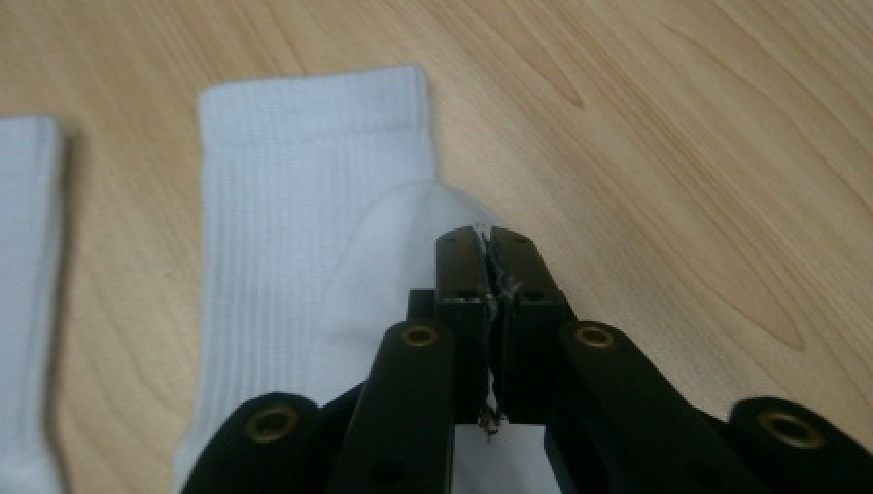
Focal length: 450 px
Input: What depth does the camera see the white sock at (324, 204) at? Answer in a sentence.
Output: It's roughly 13.7 cm from the lens.
